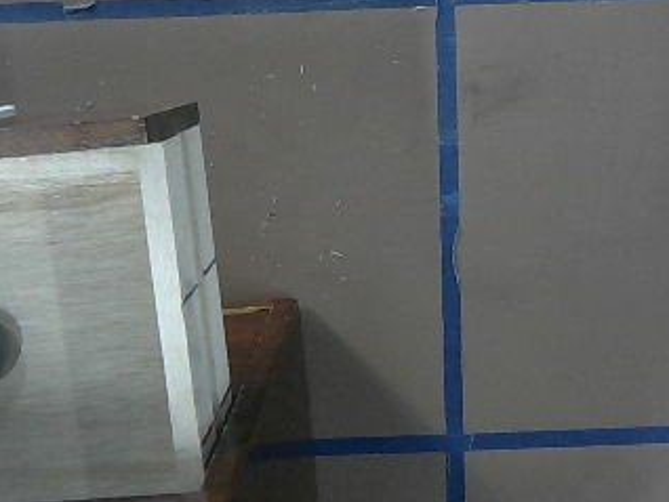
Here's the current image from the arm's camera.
[request] Find out if the spot at pixel 419,347 is farther than 70 centimetres from the camera
[reply] no
[request] Find out if the spot at pixel 118,490 is farther than 30 centimetres from the camera
[reply] yes
[request] Find out if the spot at pixel 203,196 is farther than 56 centimetres from the camera
[reply] no
[request] Find out if the spot at pixel 619,398 is farther than 30 centimetres from the camera
[reply] yes
[request] Find out if the spot at pixel 226,316 is farther than 81 centimetres from the camera
[reply] no
[request] Find out if the spot at pixel 87,421 is farther than 29 centimetres from the camera
[reply] yes
